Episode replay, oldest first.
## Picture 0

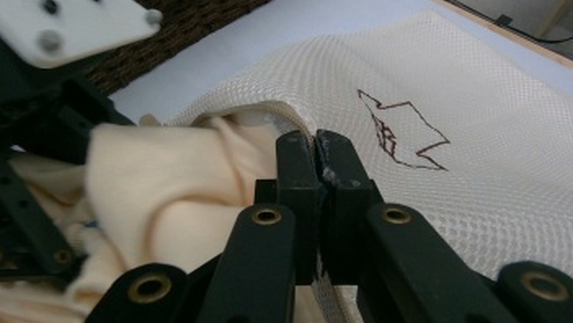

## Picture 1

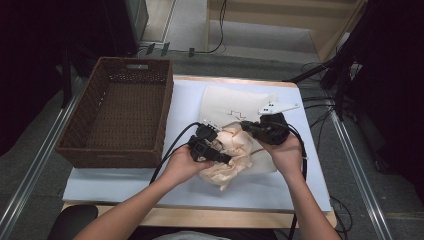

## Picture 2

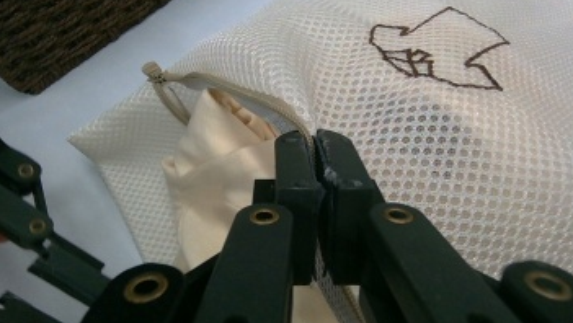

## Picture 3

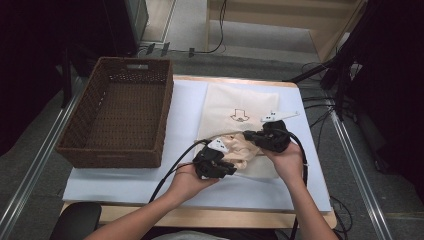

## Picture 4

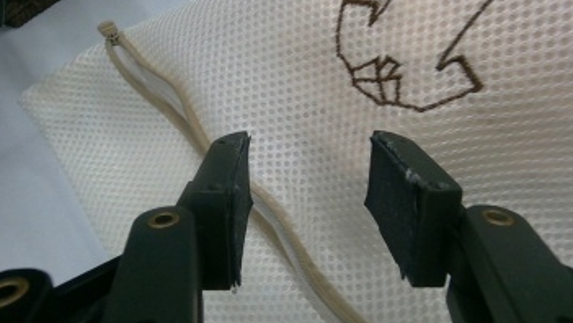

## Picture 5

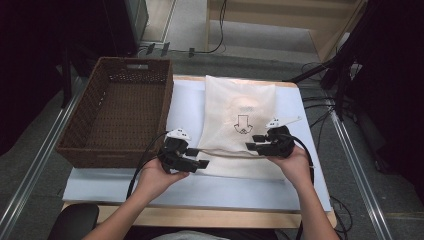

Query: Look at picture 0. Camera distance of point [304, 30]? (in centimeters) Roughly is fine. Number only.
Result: 37
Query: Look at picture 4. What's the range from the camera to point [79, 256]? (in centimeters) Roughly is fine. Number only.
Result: 18
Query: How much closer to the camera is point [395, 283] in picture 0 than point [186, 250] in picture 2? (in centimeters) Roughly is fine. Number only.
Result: 13
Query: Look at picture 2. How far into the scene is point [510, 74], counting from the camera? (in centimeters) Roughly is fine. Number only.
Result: 20
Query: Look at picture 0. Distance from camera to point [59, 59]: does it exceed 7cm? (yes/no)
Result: yes
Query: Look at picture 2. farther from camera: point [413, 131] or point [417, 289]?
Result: point [413, 131]
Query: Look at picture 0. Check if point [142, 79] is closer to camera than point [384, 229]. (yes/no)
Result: no
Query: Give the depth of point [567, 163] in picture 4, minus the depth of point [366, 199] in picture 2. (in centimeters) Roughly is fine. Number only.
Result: 5
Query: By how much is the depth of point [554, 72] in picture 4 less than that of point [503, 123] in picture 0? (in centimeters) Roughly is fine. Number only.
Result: 16
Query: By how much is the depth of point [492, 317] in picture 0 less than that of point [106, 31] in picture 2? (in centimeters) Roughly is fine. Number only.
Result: 25
